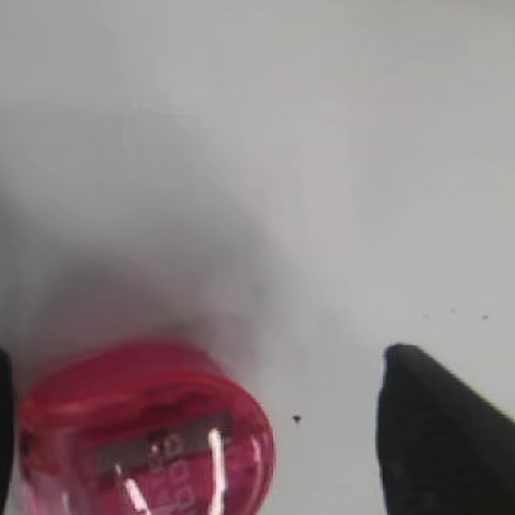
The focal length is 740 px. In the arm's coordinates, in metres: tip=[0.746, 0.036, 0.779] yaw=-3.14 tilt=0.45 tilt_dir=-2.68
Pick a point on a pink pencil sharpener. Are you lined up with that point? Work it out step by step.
Pink pencil sharpener: at (146, 463)
Spot straight below the gripper: (195, 400)
Offset right in the picture ≈ -0.010 m
Offset up in the picture ≈ -0.008 m
Picture right, in the arm's axes = (cos(yaw), sin(yaw)) = (cos(-3.14), sin(-3.14)) = (-1.000, -0.002)
Picture up, in the arm's axes = (-sin(yaw), cos(yaw)) = (0.002, -1.000)
Move = offset right × picture right + offset up × picture up = -0.010 × (-1.000, -0.002) + (-0.008) × (0.002, -1.000) = (0.010, 0.008) m
Target = tip + move = (0.746, 0.036) + (0.010, 0.008) = (0.756, 0.044) m
Length of the move = √(0.010² + 0.008²) = 0.013 m
Lined up (within 0.02 m)? 0.013 < 0.02, so yes
